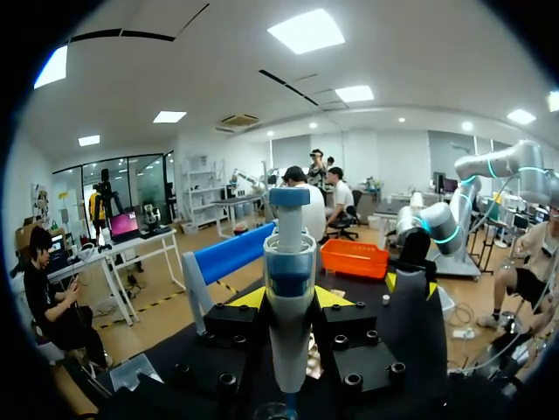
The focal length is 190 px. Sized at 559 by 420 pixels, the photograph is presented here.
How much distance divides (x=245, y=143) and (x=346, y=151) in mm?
3222

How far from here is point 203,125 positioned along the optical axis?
12.465ft

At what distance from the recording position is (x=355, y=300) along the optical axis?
54.3 centimetres

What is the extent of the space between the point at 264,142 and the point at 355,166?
11.034 feet

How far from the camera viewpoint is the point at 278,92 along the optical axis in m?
2.600

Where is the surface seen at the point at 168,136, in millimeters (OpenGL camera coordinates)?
(-3314, 2260, -3948)

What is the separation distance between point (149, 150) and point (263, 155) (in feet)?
13.021

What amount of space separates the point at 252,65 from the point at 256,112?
1.901 metres

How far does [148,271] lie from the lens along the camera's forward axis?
2.124 m

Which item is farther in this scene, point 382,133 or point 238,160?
point 238,160

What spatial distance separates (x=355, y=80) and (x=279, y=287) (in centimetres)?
306.1

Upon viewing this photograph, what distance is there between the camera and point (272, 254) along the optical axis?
0.268ft

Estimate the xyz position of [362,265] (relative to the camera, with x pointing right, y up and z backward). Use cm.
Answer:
(28.9, -18.1, -66.7)

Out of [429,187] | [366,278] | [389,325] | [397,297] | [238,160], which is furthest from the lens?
[238,160]

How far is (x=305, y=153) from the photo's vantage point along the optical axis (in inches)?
224.61

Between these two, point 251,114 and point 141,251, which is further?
point 251,114

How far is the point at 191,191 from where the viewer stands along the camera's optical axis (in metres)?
4.060

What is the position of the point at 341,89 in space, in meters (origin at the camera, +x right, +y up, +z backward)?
(0.863, 2.095, -2.384)

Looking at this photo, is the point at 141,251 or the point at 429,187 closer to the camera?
the point at 141,251

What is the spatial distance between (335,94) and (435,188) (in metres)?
3.612

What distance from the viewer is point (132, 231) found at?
1.440 meters

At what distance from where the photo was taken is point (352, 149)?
4.782 m

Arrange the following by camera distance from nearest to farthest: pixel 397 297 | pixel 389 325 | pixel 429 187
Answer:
pixel 389 325 < pixel 397 297 < pixel 429 187
